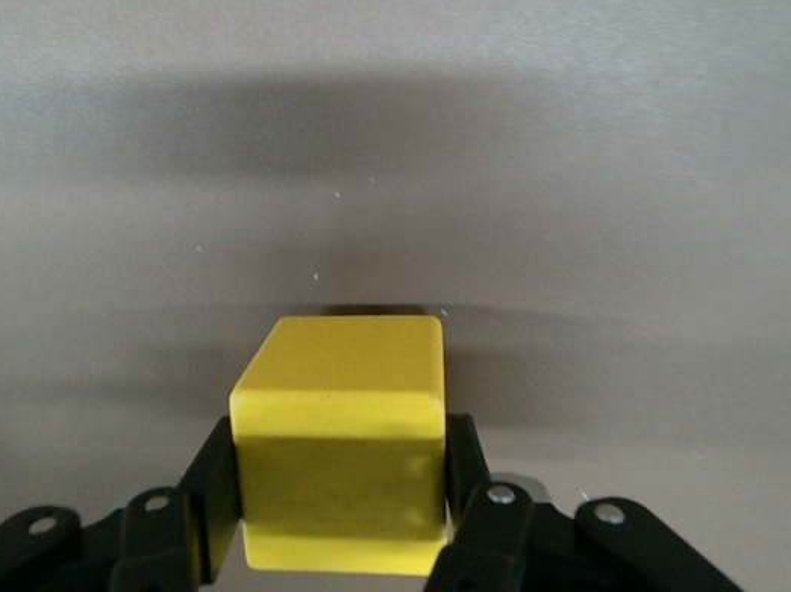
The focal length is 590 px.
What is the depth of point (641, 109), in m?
0.17
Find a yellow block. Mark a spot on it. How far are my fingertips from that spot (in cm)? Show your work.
Where the fingertips would meet: pixel (345, 444), depth ≈ 16.4 cm
Yellow block: pixel (338, 398), depth ≈ 13.8 cm
Forward = object depth - fingertip depth = 13.8 - 16.4 = -2.6 cm
Right of the fingertips ≈ 0.0 cm
Down from the fingertips ≈ -2.0 cm
Distance = √(forward² + right² + down²) = √((-2.6)² + 0.0² + (-2.0)²) = 3.3 cm
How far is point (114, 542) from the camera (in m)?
0.11
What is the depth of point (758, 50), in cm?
16.3
